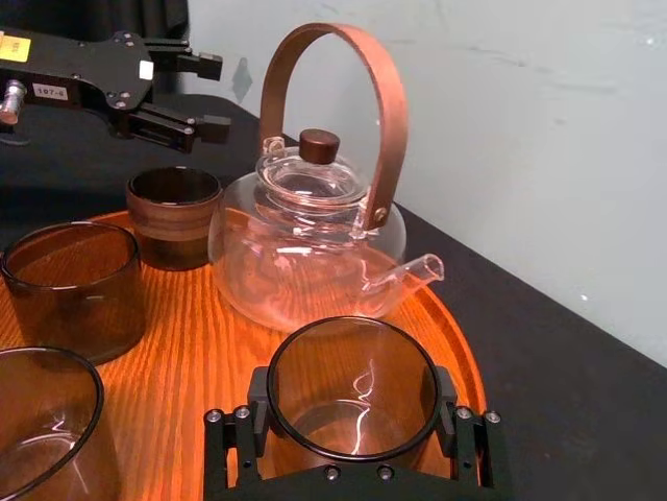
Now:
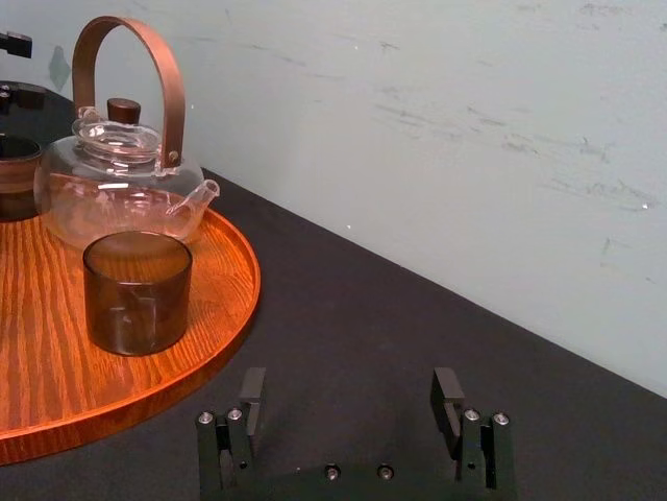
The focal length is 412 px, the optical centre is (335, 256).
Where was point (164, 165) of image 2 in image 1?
[367, 225]
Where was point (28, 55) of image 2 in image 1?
[217, 78]
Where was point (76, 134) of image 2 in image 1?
[259, 174]
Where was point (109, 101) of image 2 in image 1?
[303, 135]
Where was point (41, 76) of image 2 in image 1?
[227, 90]
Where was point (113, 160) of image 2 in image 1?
[299, 214]
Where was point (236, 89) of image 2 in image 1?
[437, 103]
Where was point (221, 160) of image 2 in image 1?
[406, 187]
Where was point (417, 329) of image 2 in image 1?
out of view
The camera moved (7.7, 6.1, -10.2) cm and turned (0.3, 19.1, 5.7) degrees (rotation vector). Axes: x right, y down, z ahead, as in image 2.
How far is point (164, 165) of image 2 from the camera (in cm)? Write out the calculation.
Match in image 1: (367, 225)
Lens distortion: small
With the camera's turn undone = (367, 225) rotated by (-0.3, -19.1, -5.7) degrees = (224, 230)
Shift in y = 230 - 165 = 65 px
Pixels from centre = 230 - 256 = -26 px
Depth = (focal length × move down - pixels from centre × move ahead) / shift = (412 × 6.1 - (-26) × (-10.2)) / 65 = (2513.2 - 265.2) / 65 = 2248 / 65 = 34.6 cm
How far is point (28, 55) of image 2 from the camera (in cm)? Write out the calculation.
Match in image 1: (217, 78)
Lens distortion: small
With the camera's turn undone = (217, 78) rotated by (-0.3, -19.1, -5.7) degrees = (24, 71)
Shift in y = 71 - 55 = 16 px
Pixels from centre = 71 - 256 = -185 px
Depth = (focal length × move down - pixels from centre × move ahead) / shift = (412 × 6.1 - (-185) × (-10.2)) / 16 = (2513.2 - 1887) / 16 = 626.2 / 16 = 39.1 cm
